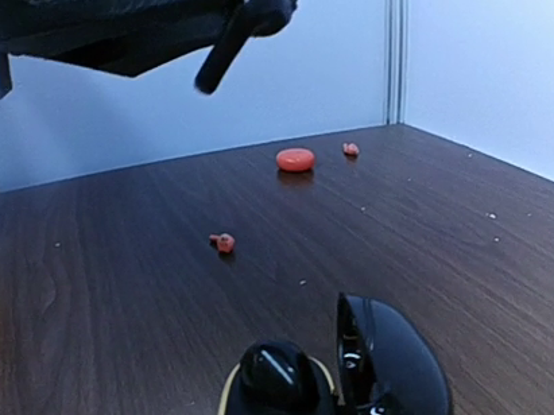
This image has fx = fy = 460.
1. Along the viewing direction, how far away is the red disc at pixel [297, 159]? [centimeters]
57.9
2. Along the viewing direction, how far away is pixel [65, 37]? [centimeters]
10.7
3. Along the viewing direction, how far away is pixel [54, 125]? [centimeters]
61.3
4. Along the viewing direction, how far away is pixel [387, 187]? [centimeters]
53.4
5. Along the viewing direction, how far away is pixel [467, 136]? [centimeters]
71.5
